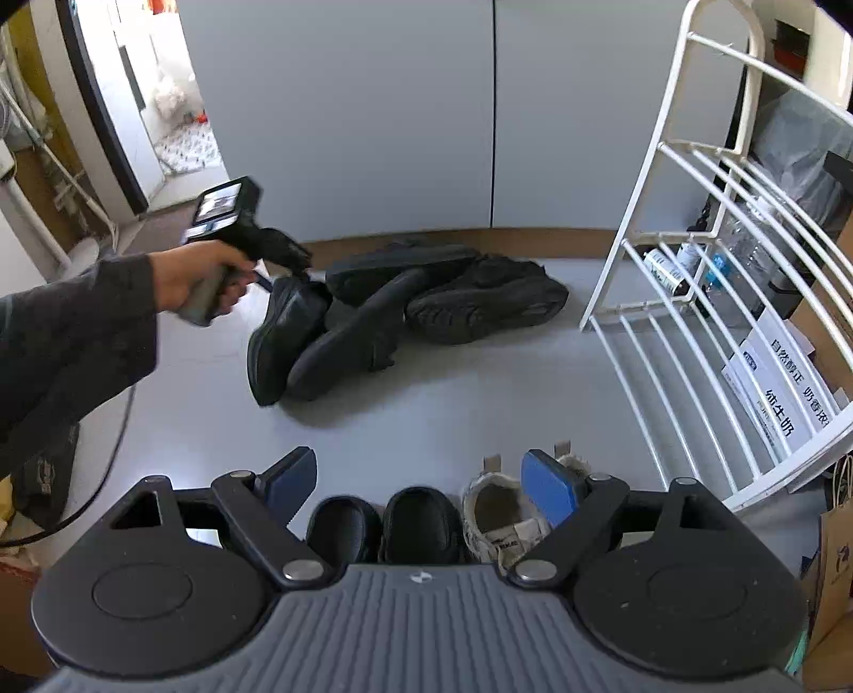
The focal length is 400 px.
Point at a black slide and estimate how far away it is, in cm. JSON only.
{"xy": [356, 277], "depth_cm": 67.5}
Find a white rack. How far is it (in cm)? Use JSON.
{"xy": [735, 458], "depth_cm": 50.9}
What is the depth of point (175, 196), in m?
1.179
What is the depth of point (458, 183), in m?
0.664
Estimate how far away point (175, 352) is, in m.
0.739
